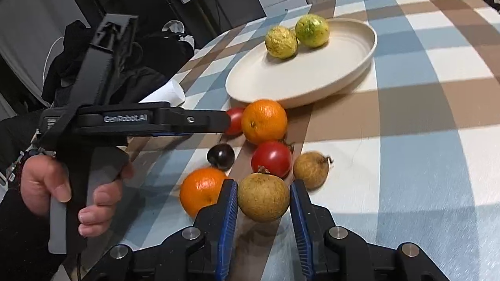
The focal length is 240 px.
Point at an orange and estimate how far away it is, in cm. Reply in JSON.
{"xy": [265, 120], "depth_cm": 20.0}
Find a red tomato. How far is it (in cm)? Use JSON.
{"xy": [272, 154], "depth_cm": 17.5}
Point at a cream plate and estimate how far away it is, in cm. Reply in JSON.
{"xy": [302, 79], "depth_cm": 27.7}
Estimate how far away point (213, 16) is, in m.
2.130
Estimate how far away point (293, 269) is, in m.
0.128
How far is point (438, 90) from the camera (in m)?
0.173
